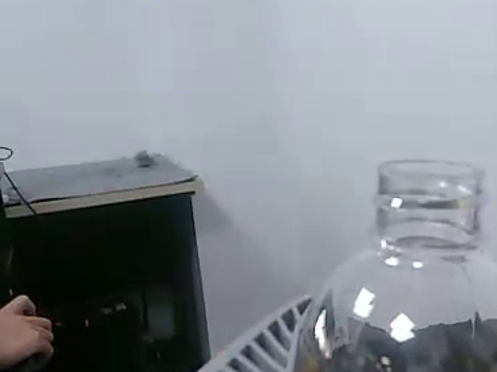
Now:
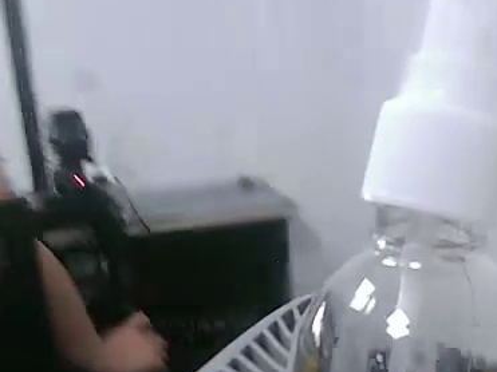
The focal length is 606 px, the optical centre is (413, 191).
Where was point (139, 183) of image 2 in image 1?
[22, 162]
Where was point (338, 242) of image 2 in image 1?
[246, 217]
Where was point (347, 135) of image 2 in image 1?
[251, 105]
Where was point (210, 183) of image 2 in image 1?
[103, 160]
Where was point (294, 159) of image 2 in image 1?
[195, 132]
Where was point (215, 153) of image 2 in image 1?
[106, 126]
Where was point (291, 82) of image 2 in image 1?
[188, 49]
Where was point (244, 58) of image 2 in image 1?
[135, 23]
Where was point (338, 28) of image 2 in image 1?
out of view
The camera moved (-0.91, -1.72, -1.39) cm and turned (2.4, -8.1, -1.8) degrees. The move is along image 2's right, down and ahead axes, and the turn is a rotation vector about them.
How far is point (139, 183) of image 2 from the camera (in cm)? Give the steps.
In image 1: (22, 162)
Lens distortion: small
Corrected for the turn = (22, 162) rotated by (-2.4, 8.1, 1.8) degrees = (135, 179)
Parallax in x = 135 − 139 = -4 px, too small to triangulate
Estimated depth ≈ 208.9 cm
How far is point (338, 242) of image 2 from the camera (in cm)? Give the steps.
In image 1: (246, 217)
Lens distortion: small
Corrected for the turn = (246, 217) rotated by (-2.4, 8.1, 1.8) degrees = (334, 238)
Parallax in x = 334 − 338 = -4 px, too small to triangulate
Estimated depth ≈ 188.8 cm
